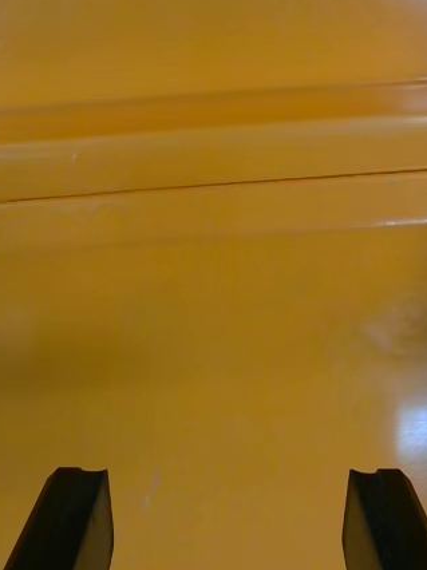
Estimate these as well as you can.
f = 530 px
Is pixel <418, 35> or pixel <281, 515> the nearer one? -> pixel <418, 35>
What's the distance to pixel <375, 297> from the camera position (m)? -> 0.221
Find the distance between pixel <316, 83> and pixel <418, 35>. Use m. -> 0.040
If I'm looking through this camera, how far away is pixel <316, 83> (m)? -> 0.186
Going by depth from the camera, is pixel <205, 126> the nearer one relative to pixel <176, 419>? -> Yes.
